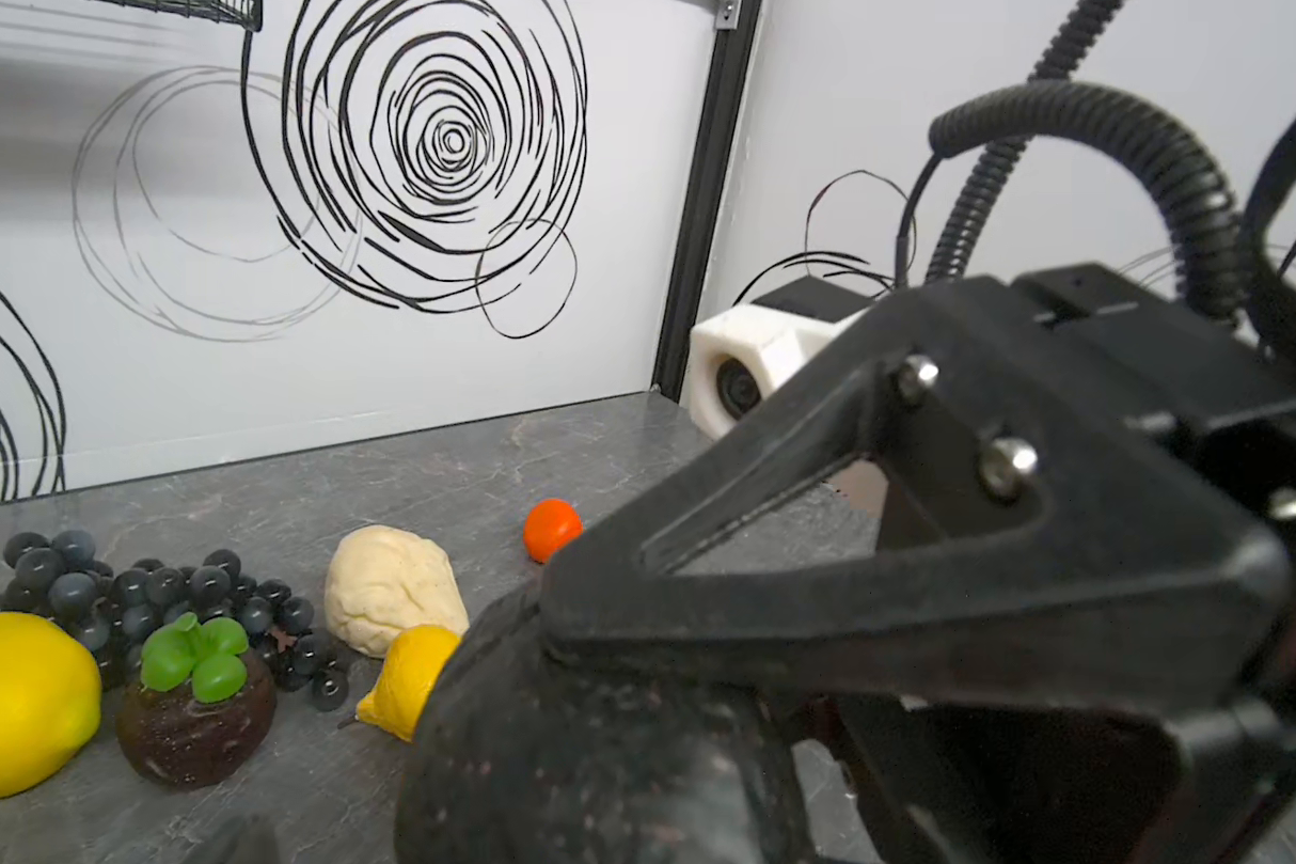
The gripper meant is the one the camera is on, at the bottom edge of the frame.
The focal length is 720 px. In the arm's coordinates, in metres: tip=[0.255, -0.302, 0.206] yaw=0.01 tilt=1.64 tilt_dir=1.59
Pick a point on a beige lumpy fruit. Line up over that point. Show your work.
Beige lumpy fruit: at (391, 591)
Going straight down, the gripper lands at: (580, 850)
Gap right in the picture ≈ -0.079 m
Gap up in the picture ≈ 0.257 m
Picture right, in the arm's axes = (cos(yaw), sin(yaw)) = (cos(0.01), sin(0.01)) = (1.000, 0.010)
Picture up, in the arm's axes = (-sin(yaw), cos(yaw)) = (-0.010, 1.000)
Move = gap right × picture right + gap up × picture up = -0.079 × (1.000, 0.010) + 0.257 × (-0.010, 1.000) = (-0.082, 0.256) m
New position = tip + move = (0.255, -0.302) + (-0.082, 0.256) = (0.173, -0.046) m
Distance to move = √((-0.082)² + 0.256²) = 0.269 m
Already lined up (within 0.02 m)? 0.269 ≥ 0.02, so no
